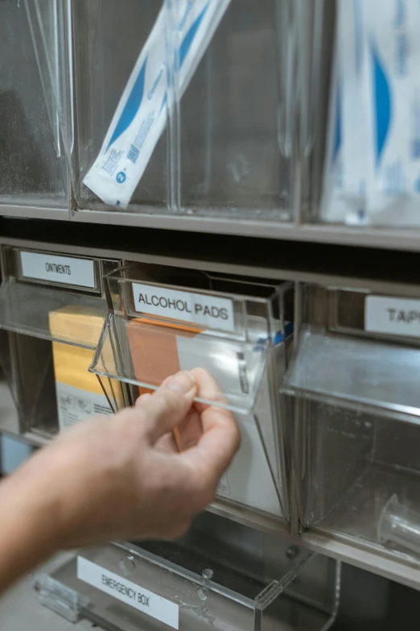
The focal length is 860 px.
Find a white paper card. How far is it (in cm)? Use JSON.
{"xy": [129, 592], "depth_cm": 56.4}
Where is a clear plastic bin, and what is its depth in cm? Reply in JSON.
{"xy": [216, 346], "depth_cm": 46.1}
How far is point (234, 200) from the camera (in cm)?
44.5
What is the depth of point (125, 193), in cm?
45.9
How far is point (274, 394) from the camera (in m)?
0.454
